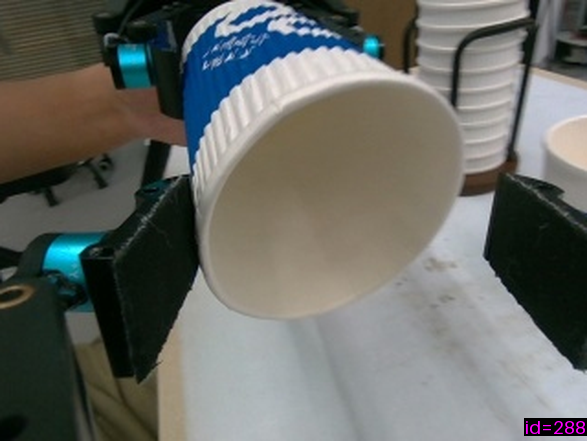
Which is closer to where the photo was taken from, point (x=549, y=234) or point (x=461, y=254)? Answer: Point (x=549, y=234).
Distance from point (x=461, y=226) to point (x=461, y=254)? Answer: 1.2 inches.
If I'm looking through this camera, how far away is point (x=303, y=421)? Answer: 7.7 inches.
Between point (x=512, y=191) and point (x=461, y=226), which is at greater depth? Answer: Point (x=461, y=226).
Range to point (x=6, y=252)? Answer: 54.8 inches.
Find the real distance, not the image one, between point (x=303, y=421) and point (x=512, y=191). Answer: 6.0 inches.
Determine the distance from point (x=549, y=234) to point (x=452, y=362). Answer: 5.7 inches.
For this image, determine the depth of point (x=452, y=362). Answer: 8.1 inches.
